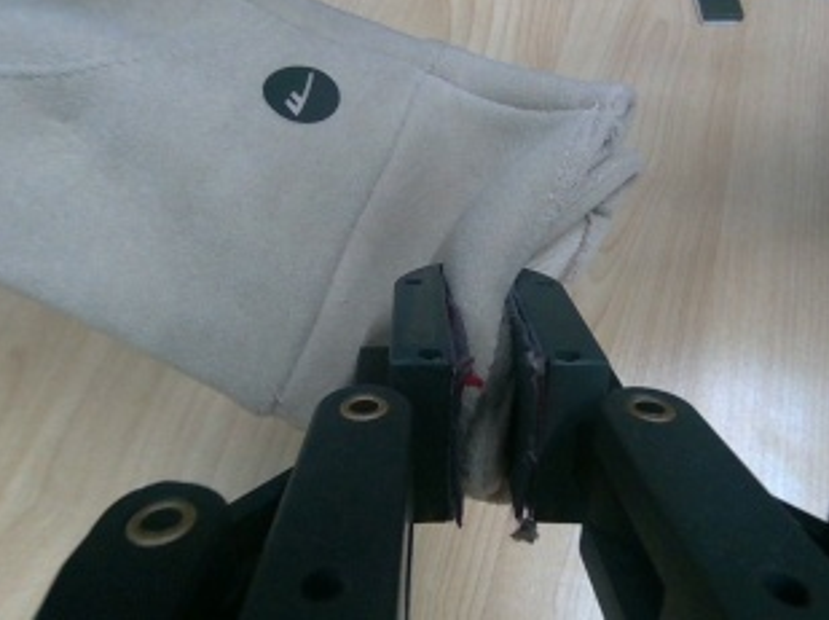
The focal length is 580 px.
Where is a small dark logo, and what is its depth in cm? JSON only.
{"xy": [301, 92], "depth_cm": 17.0}
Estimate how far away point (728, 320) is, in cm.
23.2
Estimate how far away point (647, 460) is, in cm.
6.3
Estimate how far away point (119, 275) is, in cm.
13.5
